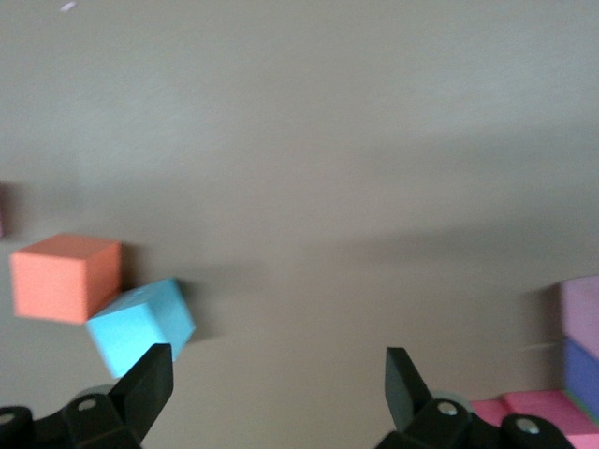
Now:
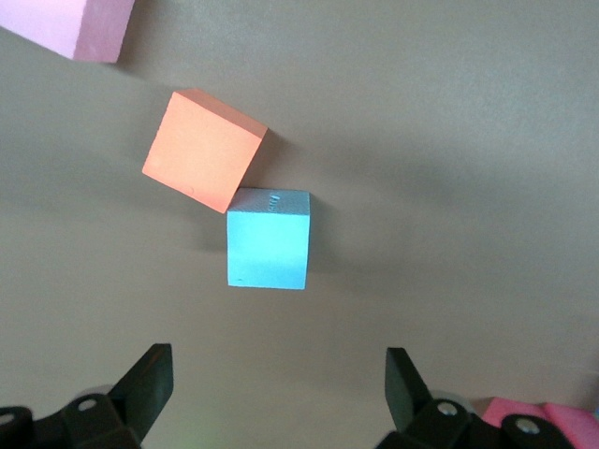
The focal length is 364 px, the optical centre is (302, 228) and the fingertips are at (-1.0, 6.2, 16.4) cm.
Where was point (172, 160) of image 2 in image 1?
[33, 298]
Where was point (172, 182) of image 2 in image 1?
[38, 315]
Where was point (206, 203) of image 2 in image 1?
[67, 321]
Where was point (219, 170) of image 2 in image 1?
[65, 293]
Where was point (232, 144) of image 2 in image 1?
[65, 271]
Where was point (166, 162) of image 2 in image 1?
[29, 301]
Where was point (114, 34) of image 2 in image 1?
out of view
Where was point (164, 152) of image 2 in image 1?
[25, 295]
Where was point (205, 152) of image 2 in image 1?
[50, 284]
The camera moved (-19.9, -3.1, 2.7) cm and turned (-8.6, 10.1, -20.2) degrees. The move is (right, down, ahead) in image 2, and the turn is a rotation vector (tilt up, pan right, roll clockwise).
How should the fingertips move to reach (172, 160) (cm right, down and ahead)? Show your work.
Same point in image 1: (33, 298)
Lens distortion: small
Corrected for the turn = (33, 298) rotated by (8.6, -10.1, 20.2) degrees = (-82, 125)
Shift in x = -82 − 172 = -254 px
Pixels from centre = -82 − 302 = -384 px
Depth = (focal length × move right − pixels from centre × move ahead) ÷ shift = (364 × (-19.9) − (-384) × 2.7) ÷ (-254) = (-7243.6 − (-1036.8)) ÷ (-254) = -6206.8 ÷ (-254) = 24.4 cm
Right of the camera = (x − centre x) × depth ÷ focal length = (172 − 302) × 24.4 ÷ 364 = -8.7 cm
Down from the camera = (y − centre y) × depth ÷ focal length = (160 − 228) × 24.4 ÷ 364 = -4.6 cm
Offset = (right, down, depth) − fingertips = (-8.7, -4.6, 24.4) − (-1.0, 6.2, 16.4) = (-7.7, -10.8, 8.0) cm
Is that point where the fingertips would close? no
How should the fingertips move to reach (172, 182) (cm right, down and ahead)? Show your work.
Same point in image 1: (38, 315)
Lens distortion: small
Corrected for the turn = (38, 315) rotated by (8.6, -10.1, 20.2) degrees = (-80, 146)
Shift in x = -80 − 172 = -252 px
Pixels from centre = -80 − 302 = -382 px
Depth = (focal length × move right − pixels from centre × move ahead) ÷ shift = (364 × (-19.9) − (-382) × 2.7) ÷ (-252) = (-7243.6 − (-1031.4)) ÷ (-252) = -6212.2 ÷ (-252) = 24.7 cm
Right of the camera = (x − centre x) × depth ÷ focal length = (172 − 302) × 24.7 ÷ 364 = -8.8 cm
Down from the camera = (y − centre y) × depth ÷ focal length = (182 − 228) × 24.7 ÷ 364 = -3.1 cm
Offset = (right, down, depth) − fingertips = (-8.8, -3.1, 24.7) − (-1.0, 6.2, 16.4) = (-7.8, -9.3, 8.3) cm
Is that point where the fingertips would close? no
